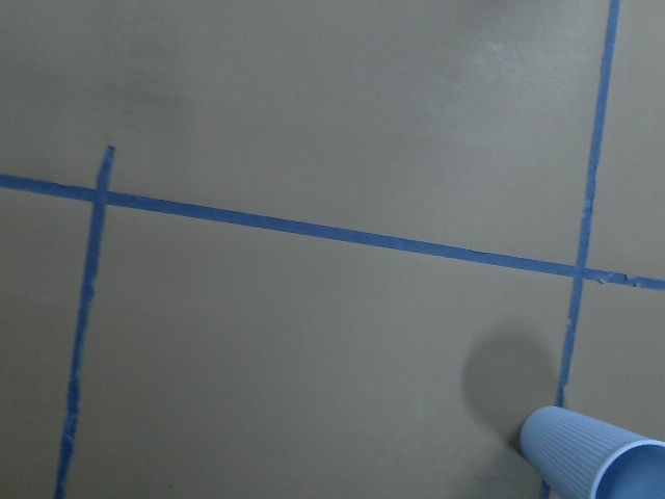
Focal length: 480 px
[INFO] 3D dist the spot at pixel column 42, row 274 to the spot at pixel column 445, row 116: 33.6 centimeters.
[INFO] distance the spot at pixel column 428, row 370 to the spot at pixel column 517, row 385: 8.3 centimeters.
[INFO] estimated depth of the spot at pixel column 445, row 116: 40.3 centimeters.
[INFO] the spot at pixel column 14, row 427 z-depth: 35.3 centimeters.
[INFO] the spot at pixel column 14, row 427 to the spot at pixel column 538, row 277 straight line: 43.2 centimeters.
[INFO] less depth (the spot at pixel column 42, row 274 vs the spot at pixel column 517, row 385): The spot at pixel column 42, row 274.
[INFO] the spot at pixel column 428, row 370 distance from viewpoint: 40.6 centimeters.
